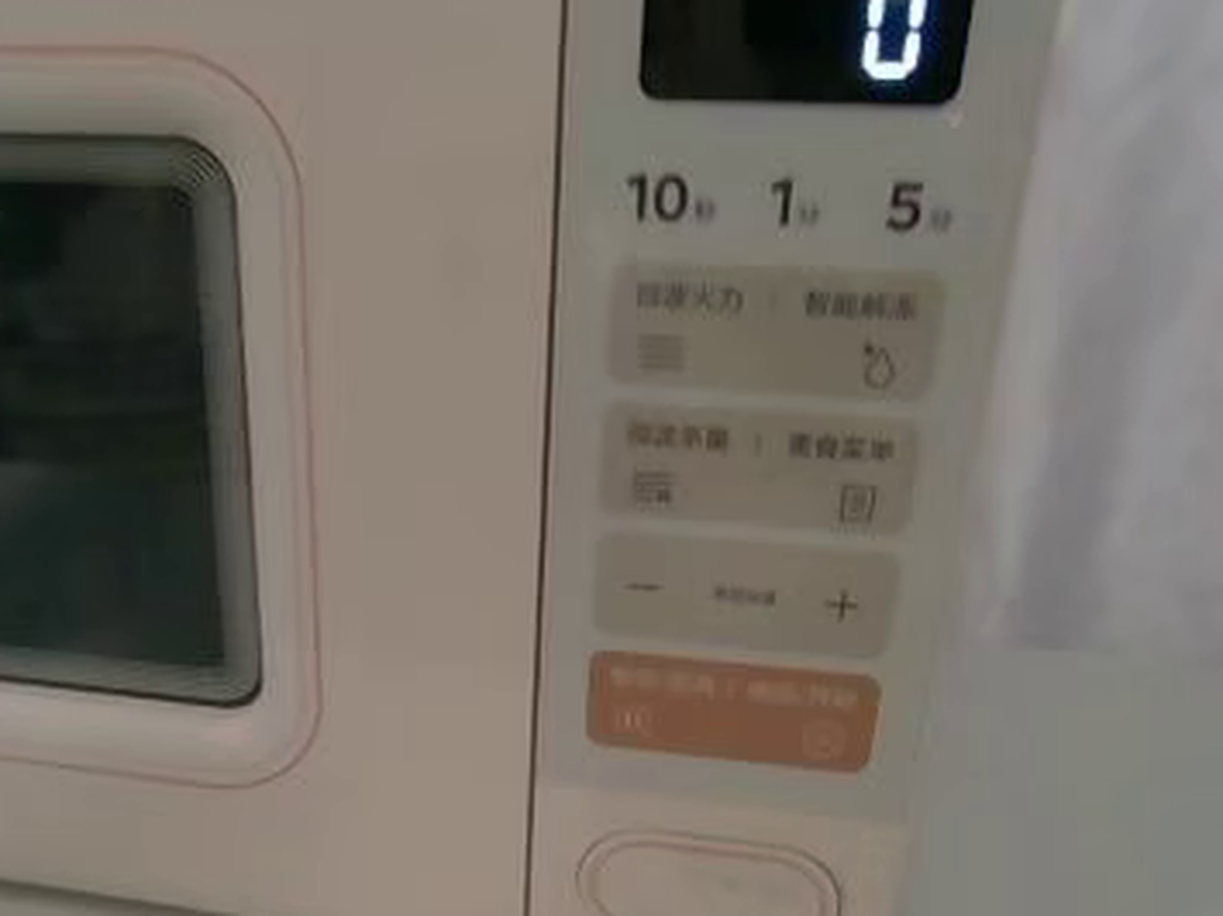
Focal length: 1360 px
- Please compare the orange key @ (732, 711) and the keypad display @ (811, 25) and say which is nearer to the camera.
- The keypad display, by the look of it.
